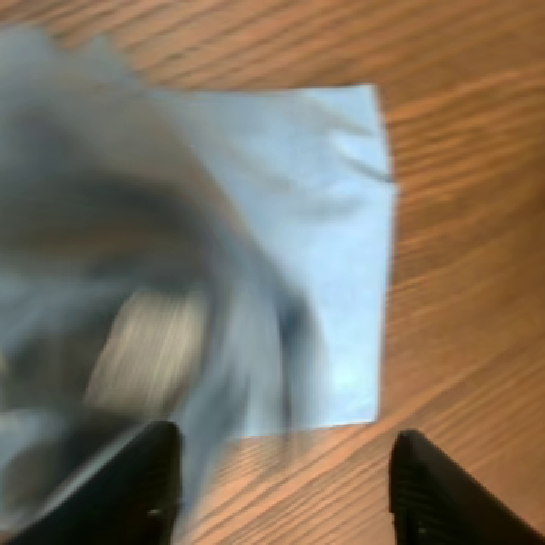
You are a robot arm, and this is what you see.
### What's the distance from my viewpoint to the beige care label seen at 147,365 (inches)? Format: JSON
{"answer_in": 9.3}

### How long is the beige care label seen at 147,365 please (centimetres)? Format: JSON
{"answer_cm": 6.5}

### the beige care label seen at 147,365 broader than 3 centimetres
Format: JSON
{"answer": true}

